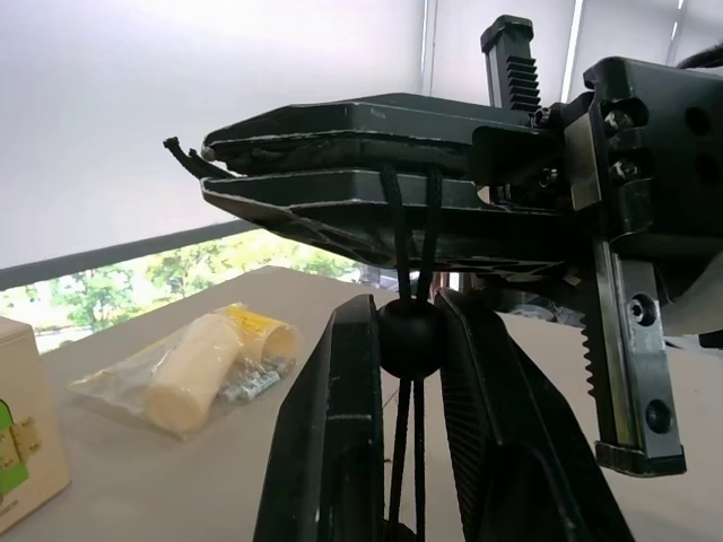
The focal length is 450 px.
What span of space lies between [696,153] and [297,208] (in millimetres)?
77

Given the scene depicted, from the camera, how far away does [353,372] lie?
0.227 feet

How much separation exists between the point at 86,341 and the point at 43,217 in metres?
0.21

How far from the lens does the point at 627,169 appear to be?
0.276ft

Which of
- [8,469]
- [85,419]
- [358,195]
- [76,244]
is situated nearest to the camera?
[358,195]

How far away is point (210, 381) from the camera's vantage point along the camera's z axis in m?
0.39

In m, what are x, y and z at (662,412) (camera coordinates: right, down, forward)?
(0.057, 0.027, 0.084)

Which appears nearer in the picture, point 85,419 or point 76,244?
point 85,419

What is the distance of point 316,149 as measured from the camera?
0.09 meters

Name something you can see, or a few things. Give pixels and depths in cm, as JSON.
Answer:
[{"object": "round black stopper", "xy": [409, 337], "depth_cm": 8.5}, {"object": "yellowish roll", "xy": [209, 366], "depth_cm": 39.8}]

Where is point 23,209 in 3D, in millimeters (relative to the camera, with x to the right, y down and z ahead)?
(-457, -85, 591)

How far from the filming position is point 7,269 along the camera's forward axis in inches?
23.16

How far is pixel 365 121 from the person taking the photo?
0.274ft

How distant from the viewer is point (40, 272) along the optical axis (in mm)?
619

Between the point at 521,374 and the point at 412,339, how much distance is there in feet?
0.07

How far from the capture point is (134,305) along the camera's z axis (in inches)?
31.81

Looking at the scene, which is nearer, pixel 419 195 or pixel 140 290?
pixel 419 195

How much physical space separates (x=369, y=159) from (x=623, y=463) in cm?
7.4
